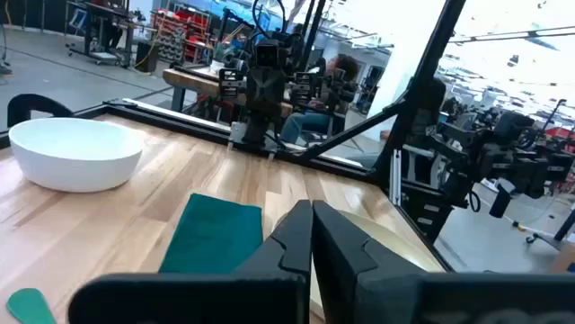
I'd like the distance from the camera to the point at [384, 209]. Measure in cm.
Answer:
67.1 cm
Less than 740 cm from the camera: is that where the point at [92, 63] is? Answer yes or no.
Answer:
Yes
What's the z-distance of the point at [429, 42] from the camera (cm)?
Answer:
69.7 cm
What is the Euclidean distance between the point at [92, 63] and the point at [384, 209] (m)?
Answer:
5.571 m
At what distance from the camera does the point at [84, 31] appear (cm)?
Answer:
485.6 cm
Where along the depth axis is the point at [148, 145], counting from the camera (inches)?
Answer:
24.0 in
